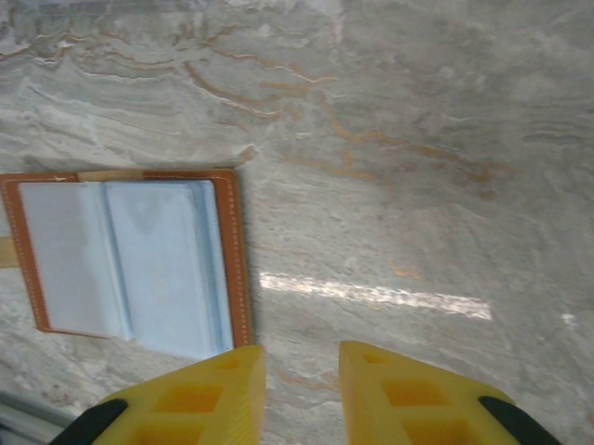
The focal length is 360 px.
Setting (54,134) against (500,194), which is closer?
(500,194)

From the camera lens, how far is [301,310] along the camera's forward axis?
0.583 ft

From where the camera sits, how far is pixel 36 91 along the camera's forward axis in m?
0.20

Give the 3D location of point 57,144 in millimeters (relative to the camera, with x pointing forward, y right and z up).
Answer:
(210, -141, 46)

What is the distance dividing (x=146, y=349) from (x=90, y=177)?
102mm

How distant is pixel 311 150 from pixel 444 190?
5.6 centimetres

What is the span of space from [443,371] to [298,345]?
0.12 metres

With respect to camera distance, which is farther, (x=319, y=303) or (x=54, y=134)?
(x=54, y=134)

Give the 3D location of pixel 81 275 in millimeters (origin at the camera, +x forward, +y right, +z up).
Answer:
(214, -129, -31)

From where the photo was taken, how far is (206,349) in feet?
0.61

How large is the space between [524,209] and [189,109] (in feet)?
0.48

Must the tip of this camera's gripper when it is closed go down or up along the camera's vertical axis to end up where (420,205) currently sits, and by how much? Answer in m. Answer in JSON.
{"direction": "up", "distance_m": 0.042}

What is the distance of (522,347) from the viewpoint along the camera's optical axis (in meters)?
0.14

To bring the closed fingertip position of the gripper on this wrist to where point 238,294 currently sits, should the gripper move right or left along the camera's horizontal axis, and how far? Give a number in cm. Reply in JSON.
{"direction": "left", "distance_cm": 3.1}

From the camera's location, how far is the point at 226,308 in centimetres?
18.3

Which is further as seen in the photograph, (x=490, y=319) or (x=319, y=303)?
(x=319, y=303)

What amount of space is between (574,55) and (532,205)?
1.95 inches

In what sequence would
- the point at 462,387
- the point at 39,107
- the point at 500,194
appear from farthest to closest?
the point at 39,107, the point at 500,194, the point at 462,387

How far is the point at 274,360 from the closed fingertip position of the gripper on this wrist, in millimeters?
107

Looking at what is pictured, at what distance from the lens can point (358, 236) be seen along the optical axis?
156mm

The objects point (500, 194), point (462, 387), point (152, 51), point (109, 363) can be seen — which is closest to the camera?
point (462, 387)

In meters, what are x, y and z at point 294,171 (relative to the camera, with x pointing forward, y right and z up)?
(0.159, -0.002, 0.023)

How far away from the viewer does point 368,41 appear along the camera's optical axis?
0.14m

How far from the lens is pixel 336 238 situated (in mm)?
161

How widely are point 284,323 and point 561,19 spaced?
0.16 meters

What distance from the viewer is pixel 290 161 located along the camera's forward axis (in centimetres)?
15.9

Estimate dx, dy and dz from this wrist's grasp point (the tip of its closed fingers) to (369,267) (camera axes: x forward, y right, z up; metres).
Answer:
(0.065, 0.030, 0.016)
